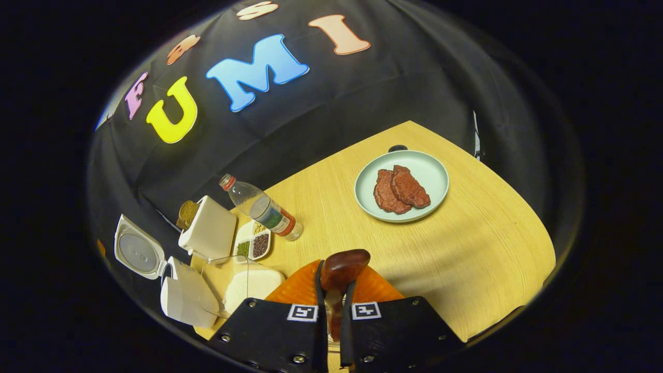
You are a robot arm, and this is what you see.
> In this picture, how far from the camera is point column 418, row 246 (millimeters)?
I'd say 240 millimeters.
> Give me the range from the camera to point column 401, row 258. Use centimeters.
It's 24.1 centimeters away.
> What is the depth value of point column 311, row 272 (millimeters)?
I'd say 112 millimeters.
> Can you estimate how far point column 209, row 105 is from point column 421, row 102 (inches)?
Approximately 35.8 inches.
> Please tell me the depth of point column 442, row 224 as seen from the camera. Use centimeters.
About 24.4 centimeters.
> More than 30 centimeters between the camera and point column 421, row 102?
yes
